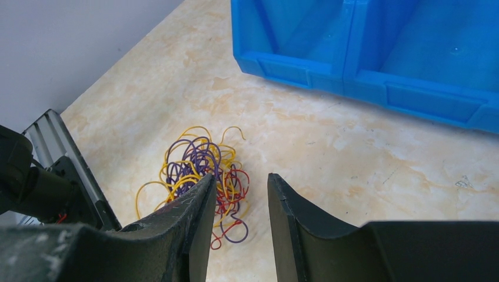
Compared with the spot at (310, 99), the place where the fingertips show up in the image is lower.
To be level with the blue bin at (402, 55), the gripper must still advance 7.7 inches.
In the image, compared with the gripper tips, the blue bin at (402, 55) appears higher.
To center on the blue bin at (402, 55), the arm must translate right.
